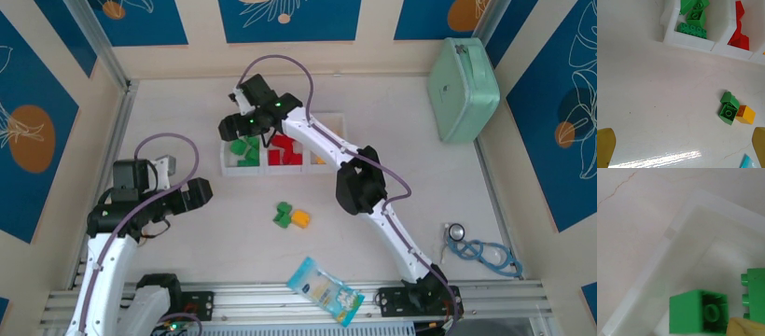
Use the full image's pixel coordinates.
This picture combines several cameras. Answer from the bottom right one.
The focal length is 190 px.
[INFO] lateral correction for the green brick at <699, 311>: Right
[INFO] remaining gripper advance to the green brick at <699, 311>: 5 centimetres
